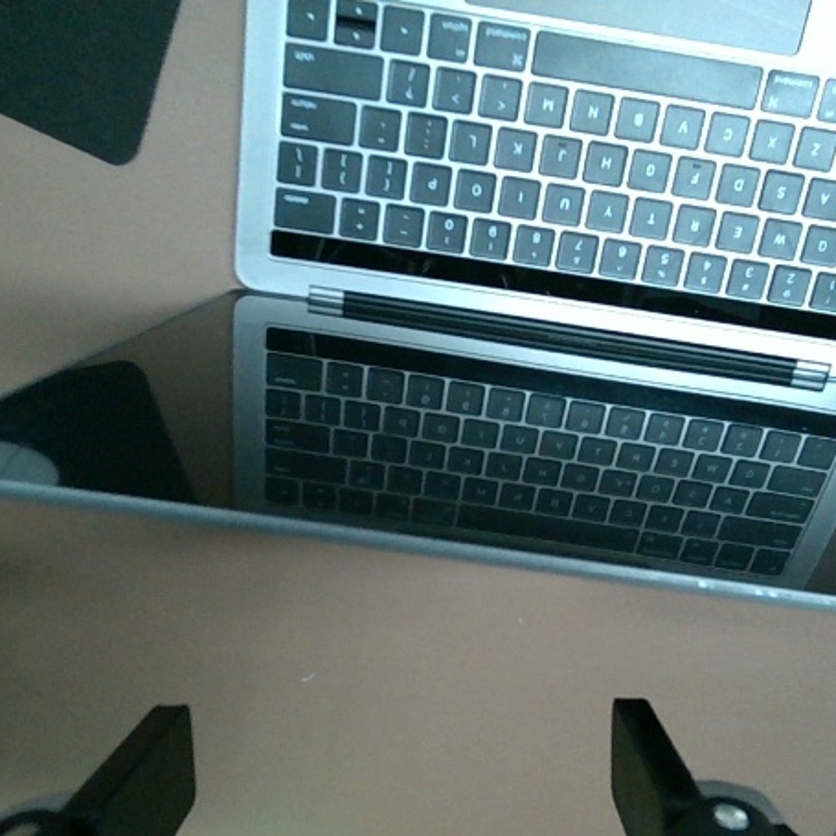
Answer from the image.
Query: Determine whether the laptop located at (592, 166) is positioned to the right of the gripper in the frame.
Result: yes
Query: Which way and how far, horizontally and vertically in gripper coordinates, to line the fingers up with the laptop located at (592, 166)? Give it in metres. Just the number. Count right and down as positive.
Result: 0.069, -0.167
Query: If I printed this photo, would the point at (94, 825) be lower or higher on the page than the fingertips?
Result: lower
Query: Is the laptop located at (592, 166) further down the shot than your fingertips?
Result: no
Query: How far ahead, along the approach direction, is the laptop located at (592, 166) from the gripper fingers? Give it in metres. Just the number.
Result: 0.145
